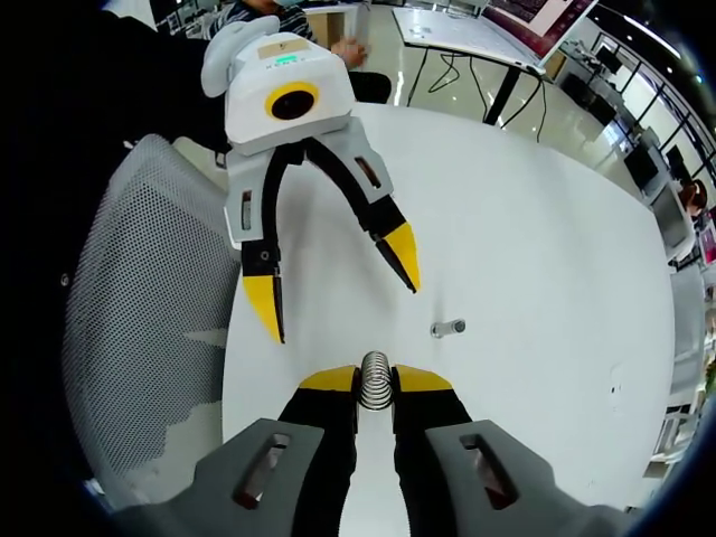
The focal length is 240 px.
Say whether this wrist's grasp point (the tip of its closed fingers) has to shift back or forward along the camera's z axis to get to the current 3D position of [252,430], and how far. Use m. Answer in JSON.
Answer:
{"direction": "back", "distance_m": 0.074}

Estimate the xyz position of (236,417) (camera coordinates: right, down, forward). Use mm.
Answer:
(-141, 166, 189)

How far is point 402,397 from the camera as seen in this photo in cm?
7.7

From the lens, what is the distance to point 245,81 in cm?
7.2

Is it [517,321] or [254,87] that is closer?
[254,87]

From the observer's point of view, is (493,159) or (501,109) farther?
(501,109)

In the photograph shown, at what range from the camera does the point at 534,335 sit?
0.23 m

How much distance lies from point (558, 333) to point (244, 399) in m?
0.39

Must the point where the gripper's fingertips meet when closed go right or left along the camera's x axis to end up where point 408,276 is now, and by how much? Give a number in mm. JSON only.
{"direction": "right", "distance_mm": 25}

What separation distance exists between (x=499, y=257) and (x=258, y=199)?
264mm

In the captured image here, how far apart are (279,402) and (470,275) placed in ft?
0.81

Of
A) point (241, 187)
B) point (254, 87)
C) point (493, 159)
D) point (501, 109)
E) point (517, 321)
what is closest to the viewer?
point (254, 87)

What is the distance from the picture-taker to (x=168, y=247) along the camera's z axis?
17.3 cm

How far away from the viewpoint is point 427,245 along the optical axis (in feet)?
0.85

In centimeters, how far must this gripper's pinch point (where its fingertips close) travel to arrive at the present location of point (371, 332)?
10.2

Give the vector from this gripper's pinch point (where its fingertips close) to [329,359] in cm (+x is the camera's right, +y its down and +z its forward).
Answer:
(-4.0, 3.1, 9.1)

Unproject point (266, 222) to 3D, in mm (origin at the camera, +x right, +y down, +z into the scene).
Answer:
(-61, -26, 135)

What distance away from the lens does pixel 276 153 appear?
133mm

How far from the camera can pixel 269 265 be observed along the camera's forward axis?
13.3cm

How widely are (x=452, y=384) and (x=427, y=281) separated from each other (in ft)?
0.37

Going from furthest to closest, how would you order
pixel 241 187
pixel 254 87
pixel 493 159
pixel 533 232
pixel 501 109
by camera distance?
pixel 501 109 → pixel 493 159 → pixel 533 232 → pixel 241 187 → pixel 254 87

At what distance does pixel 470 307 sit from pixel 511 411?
139mm

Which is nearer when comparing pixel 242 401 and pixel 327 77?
pixel 327 77

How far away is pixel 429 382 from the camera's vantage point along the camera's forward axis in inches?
3.44

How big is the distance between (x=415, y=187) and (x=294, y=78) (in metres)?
0.23

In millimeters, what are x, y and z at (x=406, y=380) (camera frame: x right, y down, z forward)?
(17, 49, 91)

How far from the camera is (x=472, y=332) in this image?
0.23 meters
